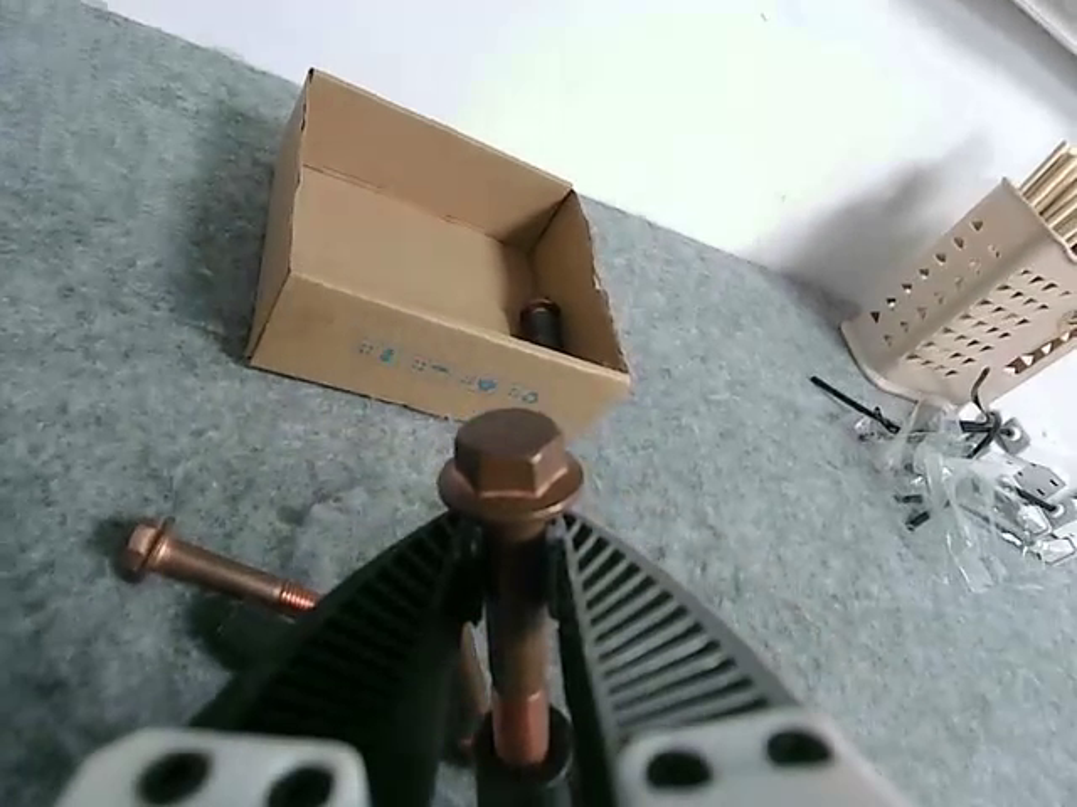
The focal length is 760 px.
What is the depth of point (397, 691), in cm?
8.4
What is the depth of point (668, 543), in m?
0.351
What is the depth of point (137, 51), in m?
0.378
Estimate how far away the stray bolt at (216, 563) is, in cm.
21.6
